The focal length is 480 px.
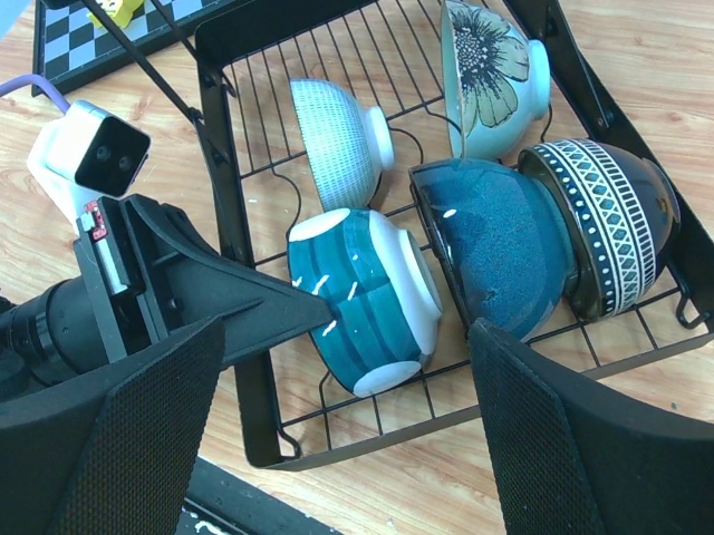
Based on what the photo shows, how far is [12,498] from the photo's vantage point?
62mm

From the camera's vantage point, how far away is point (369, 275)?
25.1 centimetres

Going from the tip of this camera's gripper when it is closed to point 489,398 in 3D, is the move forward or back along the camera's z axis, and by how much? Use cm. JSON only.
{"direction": "back", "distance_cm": 2.3}

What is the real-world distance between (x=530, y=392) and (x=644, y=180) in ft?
0.66

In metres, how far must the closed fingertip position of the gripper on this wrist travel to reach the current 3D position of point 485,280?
0.11

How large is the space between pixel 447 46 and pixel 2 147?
0.56 meters

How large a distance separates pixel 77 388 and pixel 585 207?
0.23m

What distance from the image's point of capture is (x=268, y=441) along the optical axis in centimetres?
31.3

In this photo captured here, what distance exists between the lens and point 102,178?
0.869 ft

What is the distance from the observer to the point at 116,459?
0.285 ft

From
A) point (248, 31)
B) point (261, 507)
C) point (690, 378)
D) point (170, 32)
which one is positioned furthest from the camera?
point (170, 32)

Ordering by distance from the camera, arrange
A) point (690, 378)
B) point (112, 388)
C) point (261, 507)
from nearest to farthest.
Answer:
point (112, 388), point (690, 378), point (261, 507)

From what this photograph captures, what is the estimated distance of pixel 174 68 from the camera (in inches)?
21.67

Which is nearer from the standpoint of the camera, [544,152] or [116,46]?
[544,152]

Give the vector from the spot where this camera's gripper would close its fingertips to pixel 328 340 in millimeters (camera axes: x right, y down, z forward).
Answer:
(-11, 19, 101)

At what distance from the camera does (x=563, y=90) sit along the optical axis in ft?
1.21

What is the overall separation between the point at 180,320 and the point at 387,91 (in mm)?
301

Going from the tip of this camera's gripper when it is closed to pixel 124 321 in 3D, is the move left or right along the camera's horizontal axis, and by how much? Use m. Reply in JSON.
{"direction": "left", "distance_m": 0.110}

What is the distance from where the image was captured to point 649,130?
14.36 inches

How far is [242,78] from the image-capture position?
510 mm

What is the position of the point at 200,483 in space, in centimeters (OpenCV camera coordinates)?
(-11.7, 16.2, 36.0)

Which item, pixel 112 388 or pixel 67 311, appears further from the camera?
pixel 67 311

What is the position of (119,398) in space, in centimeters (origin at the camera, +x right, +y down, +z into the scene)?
(-4.3, 2.4, 8.8)

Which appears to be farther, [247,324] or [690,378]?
[690,378]

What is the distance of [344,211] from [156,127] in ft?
1.11

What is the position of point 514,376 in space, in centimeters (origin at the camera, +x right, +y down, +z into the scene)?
(3.5, 2.4, 10.5)

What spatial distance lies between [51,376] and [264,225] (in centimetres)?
21.3
